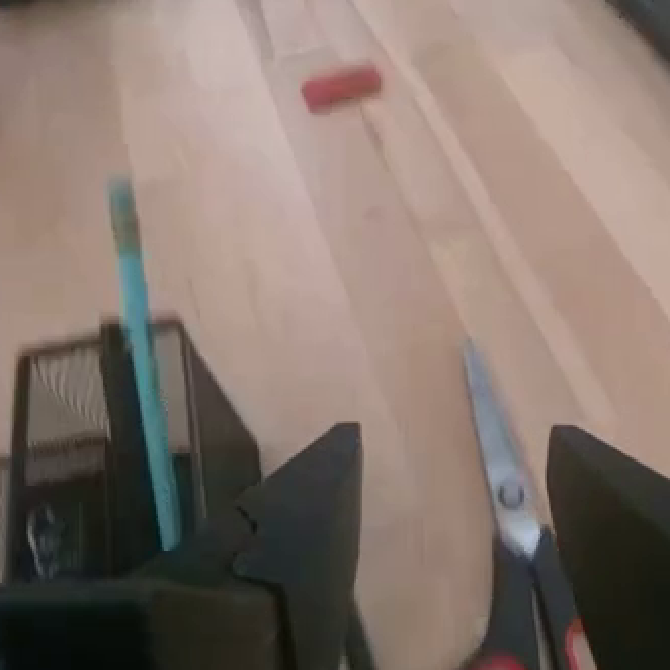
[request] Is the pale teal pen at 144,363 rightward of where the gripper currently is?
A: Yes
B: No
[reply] B
